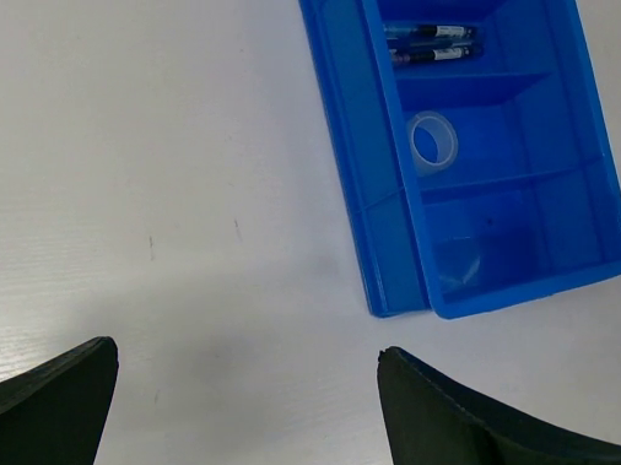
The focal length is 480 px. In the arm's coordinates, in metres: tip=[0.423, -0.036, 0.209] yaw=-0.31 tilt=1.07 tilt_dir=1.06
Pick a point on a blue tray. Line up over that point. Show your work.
Blue tray: pixel (522, 223)
Going straight down, the gripper lands at: (164, 363)
Gap right in the image ~ 0.316 m
Gap up in the image ~ 0.128 m
Image right, in the arm's axes = (cos(yaw), sin(yaw)) = (cos(-0.31), sin(-0.31)) = (0.952, -0.305)
Image up, in the arm's axes = (-sin(yaw), cos(yaw)) = (0.305, 0.952)
Move = gap right * image right + gap up * image up = 0.316 * (0.952, -0.305) + 0.128 * (0.305, 0.952) = (0.340, 0.025) m
Target = tip + move = (0.423, -0.036) + (0.340, 0.025) = (0.763, -0.011) m
Distance to move = sqrt(0.340**2 + 0.025**2) = 0.341 m
Lined up before moving (within 0.02 m)? 0.341 >= 0.02, so no
